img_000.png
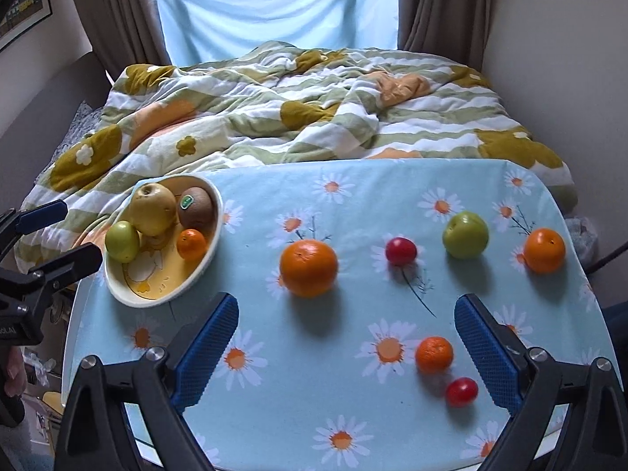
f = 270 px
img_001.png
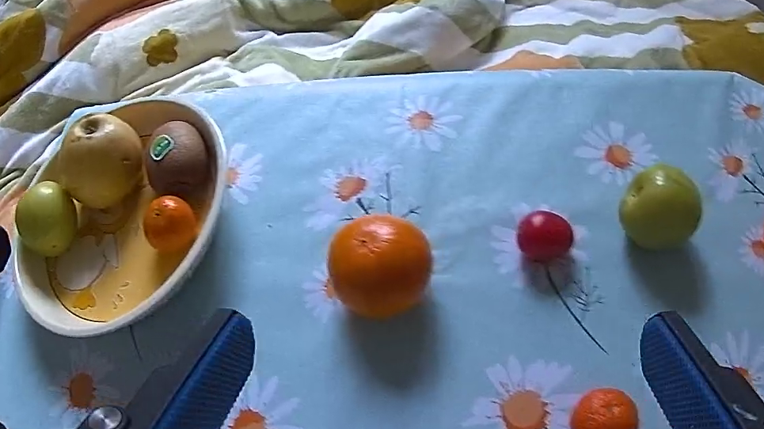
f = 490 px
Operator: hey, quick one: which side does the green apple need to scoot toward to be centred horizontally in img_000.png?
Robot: left
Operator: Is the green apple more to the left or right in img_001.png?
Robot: right
